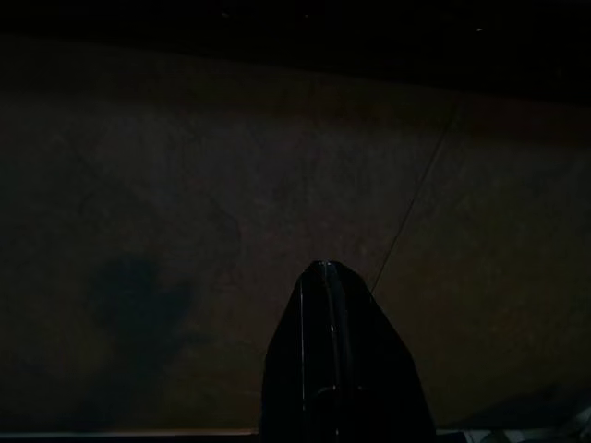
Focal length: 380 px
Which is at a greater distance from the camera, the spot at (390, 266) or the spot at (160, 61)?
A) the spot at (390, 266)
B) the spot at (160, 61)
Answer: A) the spot at (390, 266)
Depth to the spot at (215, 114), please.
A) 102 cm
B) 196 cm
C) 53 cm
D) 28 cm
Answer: D) 28 cm
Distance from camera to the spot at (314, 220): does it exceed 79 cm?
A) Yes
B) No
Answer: B) No
